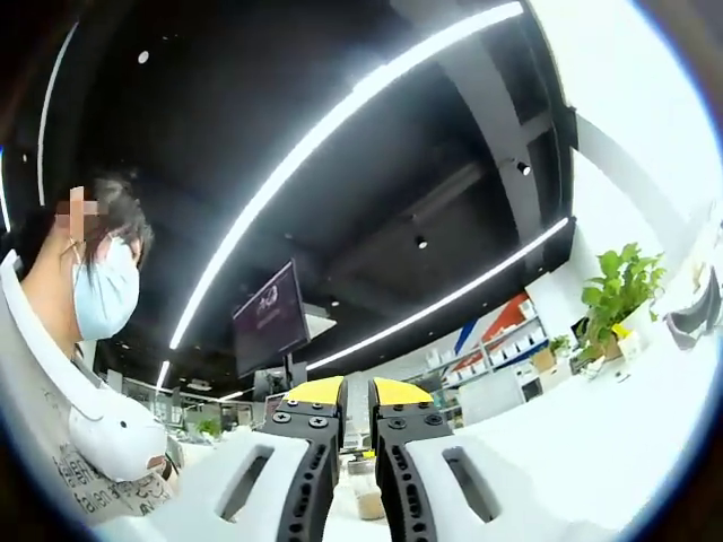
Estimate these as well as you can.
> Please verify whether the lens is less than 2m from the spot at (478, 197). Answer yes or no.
no
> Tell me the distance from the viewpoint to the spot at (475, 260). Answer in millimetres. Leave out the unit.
3626
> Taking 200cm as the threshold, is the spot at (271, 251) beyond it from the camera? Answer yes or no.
yes
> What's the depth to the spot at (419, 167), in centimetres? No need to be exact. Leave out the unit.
235
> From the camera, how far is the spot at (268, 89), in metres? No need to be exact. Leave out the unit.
1.53
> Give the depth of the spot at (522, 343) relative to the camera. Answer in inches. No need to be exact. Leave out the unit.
154
